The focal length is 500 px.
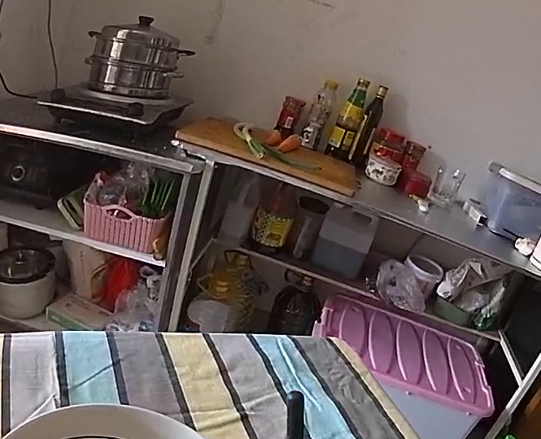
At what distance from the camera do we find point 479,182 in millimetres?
1531

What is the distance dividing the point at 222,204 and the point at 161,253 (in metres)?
0.270

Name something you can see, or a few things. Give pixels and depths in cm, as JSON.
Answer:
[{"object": "steamer pot", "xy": [133, 60], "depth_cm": 126.2}, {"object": "pink-lidded bin", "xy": [408, 364], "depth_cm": 129.8}, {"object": "striped cloth", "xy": [109, 368], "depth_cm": 42.2}]

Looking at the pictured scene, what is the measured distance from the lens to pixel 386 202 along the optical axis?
1232 millimetres

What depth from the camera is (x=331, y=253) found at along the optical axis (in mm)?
1519

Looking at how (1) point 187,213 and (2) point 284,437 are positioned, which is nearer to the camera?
(2) point 284,437

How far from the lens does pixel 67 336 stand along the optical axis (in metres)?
0.448

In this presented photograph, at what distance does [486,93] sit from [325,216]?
65.5cm

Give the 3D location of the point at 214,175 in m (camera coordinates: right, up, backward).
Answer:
(-0.136, 0.112, -1.226)

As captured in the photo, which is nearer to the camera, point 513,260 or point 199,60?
point 513,260

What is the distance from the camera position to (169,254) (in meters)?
1.265

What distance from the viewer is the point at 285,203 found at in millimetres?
1485

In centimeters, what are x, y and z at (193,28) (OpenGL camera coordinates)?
(-24.7, 63.2, -153.3)

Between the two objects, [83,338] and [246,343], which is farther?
[246,343]

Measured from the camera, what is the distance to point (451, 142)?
151.2cm

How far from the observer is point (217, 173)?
126.3 centimetres

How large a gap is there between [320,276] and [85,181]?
0.756 m

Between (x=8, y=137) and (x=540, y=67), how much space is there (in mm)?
1633
